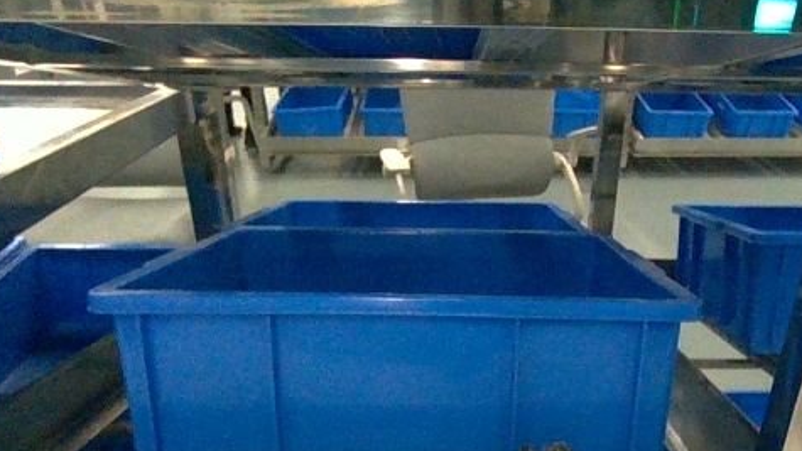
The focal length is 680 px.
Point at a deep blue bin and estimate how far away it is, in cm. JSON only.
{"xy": [323, 360], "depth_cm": 52.3}
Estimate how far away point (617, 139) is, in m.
1.055
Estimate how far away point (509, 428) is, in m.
0.547
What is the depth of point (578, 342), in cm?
52.6
